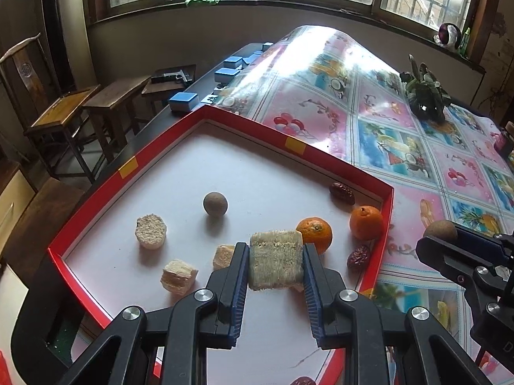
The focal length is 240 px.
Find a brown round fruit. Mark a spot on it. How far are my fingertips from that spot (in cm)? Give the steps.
Where the fingertips would meet: pixel (273, 256), depth ≈ 13.1 cm
Brown round fruit: pixel (215, 204), depth ≈ 20.9 cm
Ahead = object depth - fingertip depth = 20.9 - 13.1 = 7.8 cm
Right of the fingertips ≈ -5.2 cm
Down from the fingertips ≈ -2.6 cm
Total distance = √(ahead² + right² + down²) = √(7.8² + (-5.2)² + (-2.6)²) = 9.7 cm
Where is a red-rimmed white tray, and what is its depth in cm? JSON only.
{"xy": [273, 179], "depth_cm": 26.4}
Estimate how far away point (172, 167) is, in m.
0.26
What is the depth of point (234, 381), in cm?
13.8
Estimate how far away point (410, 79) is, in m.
0.48
